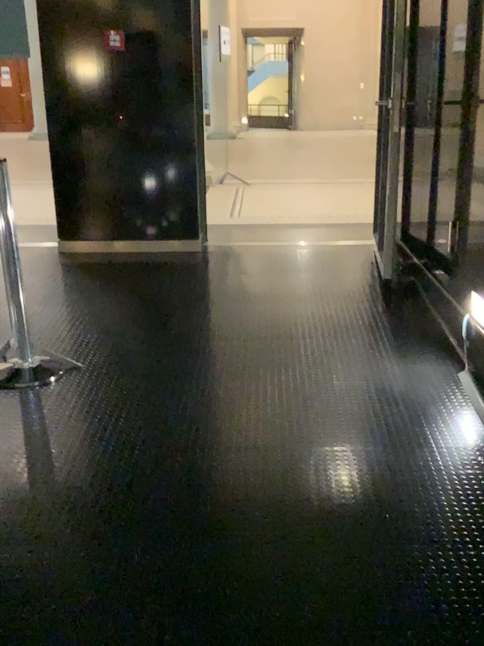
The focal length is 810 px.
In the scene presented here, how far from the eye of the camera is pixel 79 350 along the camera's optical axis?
13.8 feet

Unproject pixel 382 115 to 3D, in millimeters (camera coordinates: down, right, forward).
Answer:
(-1220, 828, 4780)

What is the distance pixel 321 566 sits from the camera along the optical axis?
2424 millimetres

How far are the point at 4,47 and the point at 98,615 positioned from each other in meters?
2.43

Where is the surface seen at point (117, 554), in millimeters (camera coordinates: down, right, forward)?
(723, -389, 2500)

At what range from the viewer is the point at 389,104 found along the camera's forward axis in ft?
15.5

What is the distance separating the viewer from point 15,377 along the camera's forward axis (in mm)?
3804

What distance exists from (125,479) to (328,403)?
3.34 feet

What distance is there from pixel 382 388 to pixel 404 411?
263 mm

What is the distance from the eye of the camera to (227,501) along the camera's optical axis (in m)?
2.75

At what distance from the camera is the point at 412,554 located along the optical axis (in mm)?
2465

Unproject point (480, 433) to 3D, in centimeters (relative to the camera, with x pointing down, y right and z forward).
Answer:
(44, 95, 319)

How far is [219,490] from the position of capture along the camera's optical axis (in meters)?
2.83

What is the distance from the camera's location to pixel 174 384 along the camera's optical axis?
3.77 meters

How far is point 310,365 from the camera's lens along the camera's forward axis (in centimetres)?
396
